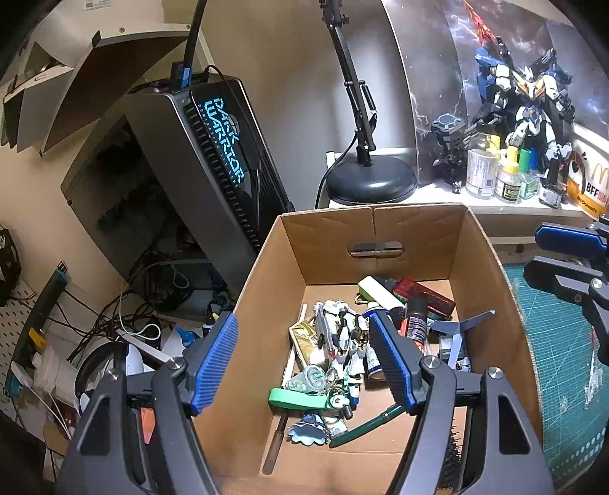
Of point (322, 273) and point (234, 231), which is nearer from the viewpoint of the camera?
point (234, 231)

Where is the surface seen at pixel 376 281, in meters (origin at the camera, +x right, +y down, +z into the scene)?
(0.113, 0.042, 0.357)

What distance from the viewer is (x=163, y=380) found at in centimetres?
6.2

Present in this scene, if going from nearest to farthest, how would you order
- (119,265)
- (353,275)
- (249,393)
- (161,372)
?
(161,372) < (249,393) < (353,275) < (119,265)

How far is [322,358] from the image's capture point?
27.8 cm

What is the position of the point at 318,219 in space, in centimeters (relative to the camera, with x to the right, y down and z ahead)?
(2.0, -4.9, 32.6)

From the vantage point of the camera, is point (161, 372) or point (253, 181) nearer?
point (161, 372)

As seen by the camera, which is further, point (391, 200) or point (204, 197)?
point (391, 200)

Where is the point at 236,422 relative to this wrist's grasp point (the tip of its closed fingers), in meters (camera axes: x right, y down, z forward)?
(-0.068, 0.133, 0.055)

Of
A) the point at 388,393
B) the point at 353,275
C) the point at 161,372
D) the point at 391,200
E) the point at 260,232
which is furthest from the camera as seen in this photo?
the point at 353,275

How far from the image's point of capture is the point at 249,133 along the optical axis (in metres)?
0.325

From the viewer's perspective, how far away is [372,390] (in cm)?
25.7

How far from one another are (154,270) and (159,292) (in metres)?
0.070

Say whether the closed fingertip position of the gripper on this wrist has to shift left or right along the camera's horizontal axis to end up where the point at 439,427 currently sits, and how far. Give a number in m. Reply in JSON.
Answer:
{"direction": "right", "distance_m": 0.038}

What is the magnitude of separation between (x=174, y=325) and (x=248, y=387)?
0.491 metres

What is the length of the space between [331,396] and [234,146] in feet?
1.125

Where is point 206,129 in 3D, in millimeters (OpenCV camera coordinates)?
(-117, -150, 234)

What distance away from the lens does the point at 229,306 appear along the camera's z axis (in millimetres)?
463

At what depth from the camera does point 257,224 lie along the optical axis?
341 millimetres

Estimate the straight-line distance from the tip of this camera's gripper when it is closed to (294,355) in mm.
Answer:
219

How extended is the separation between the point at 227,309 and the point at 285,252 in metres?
0.205

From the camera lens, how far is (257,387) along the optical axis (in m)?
0.236

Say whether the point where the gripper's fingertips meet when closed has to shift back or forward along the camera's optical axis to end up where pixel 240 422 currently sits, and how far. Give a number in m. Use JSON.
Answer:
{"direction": "forward", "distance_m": 0.062}

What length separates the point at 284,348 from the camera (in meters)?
0.315

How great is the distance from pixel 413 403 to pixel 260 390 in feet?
0.746

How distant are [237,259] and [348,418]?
0.881 feet

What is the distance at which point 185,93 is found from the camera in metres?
0.201
